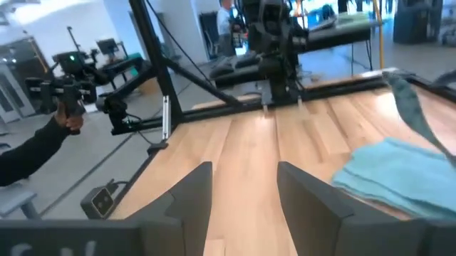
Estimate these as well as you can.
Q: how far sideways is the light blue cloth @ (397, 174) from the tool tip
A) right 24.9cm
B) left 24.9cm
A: A
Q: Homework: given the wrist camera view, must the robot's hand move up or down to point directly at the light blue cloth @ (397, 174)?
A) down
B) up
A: A
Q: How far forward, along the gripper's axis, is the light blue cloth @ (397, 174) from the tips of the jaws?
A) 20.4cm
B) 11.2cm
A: A
